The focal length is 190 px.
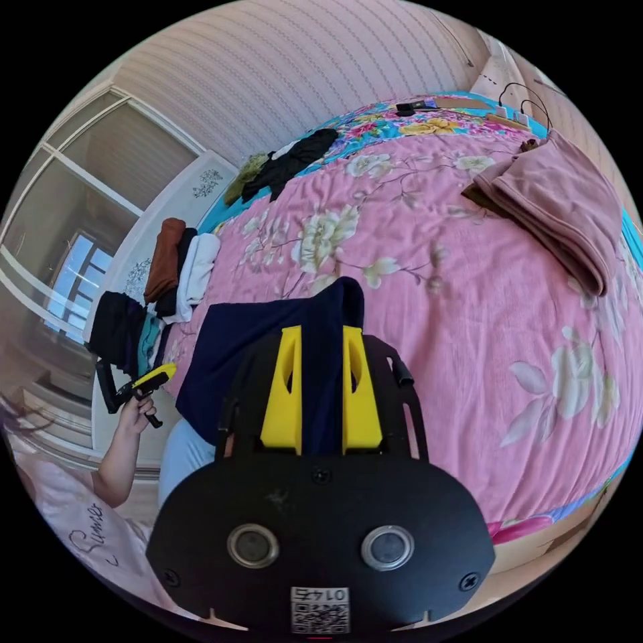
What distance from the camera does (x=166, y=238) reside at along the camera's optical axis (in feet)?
1.519

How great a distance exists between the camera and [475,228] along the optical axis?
0.611 feet

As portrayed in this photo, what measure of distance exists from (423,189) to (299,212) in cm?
29.7

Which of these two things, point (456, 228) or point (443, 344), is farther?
point (456, 228)

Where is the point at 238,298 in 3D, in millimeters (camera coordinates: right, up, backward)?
(-203, 73, -423)

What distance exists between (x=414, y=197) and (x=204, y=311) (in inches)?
23.33

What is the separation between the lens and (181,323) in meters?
0.575

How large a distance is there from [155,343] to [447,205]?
100.1 cm

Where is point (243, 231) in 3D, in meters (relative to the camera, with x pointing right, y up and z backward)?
(-0.276, 0.337, -0.567)

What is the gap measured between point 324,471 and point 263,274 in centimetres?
42.5

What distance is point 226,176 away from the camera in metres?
1.253

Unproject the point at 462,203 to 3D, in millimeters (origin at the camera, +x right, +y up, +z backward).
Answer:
(222, 198, -209)

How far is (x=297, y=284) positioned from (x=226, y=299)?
24.8 centimetres

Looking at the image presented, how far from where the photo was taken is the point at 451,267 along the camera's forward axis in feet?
0.613

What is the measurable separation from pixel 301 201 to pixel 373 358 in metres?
0.488

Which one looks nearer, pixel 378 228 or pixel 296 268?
pixel 378 228

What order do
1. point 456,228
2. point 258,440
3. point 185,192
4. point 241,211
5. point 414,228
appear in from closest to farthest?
point 258,440 → point 456,228 → point 414,228 → point 241,211 → point 185,192

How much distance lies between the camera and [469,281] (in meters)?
0.170

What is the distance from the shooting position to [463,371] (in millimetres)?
147

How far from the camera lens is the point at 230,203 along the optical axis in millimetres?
967

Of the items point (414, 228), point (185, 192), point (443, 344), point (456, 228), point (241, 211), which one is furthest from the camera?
point (185, 192)

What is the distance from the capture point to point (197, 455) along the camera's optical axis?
1.205 feet

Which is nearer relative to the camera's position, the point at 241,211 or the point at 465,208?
the point at 465,208
